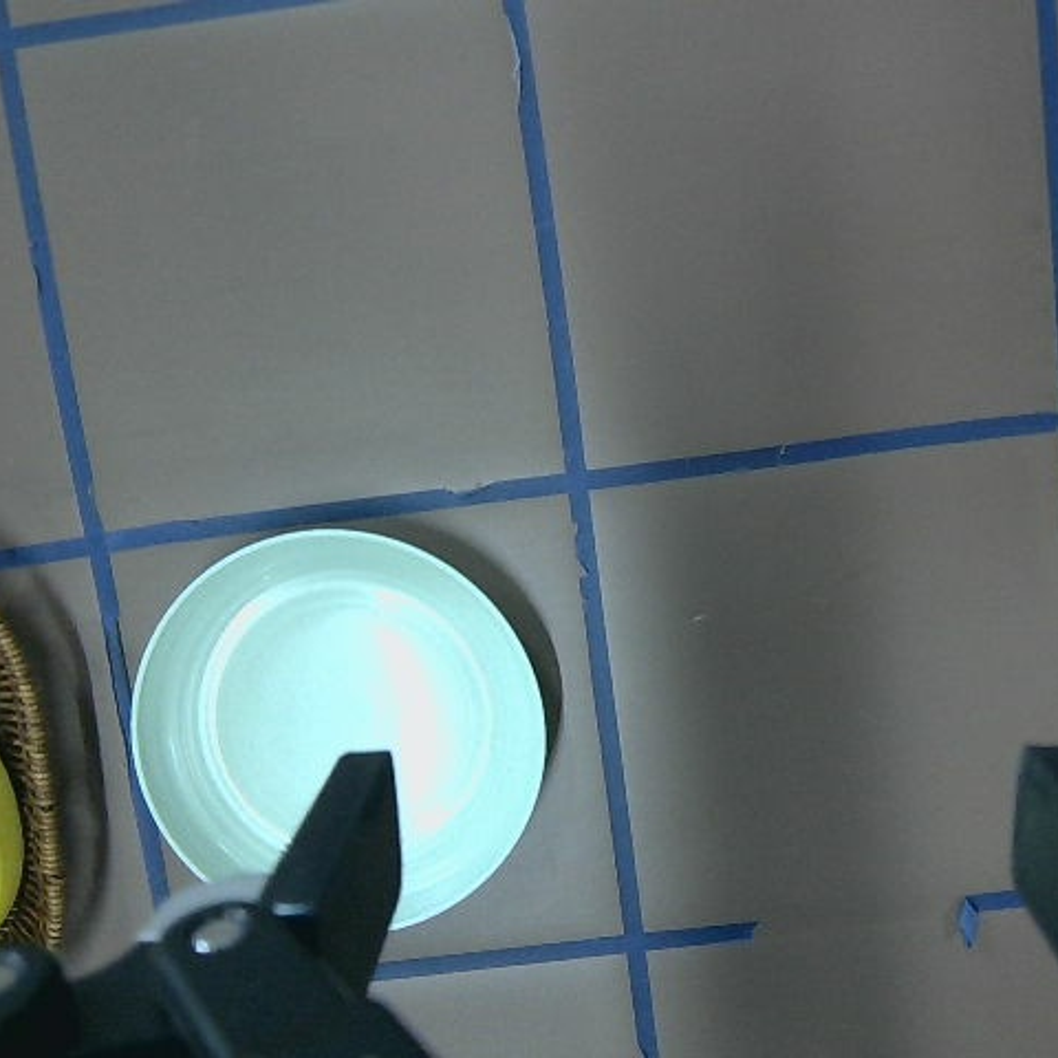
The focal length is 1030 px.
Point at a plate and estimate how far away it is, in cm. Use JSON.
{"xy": [327, 644], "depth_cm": 50.3}
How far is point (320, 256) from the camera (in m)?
0.485
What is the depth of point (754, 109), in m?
0.474
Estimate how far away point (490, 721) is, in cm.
50.4
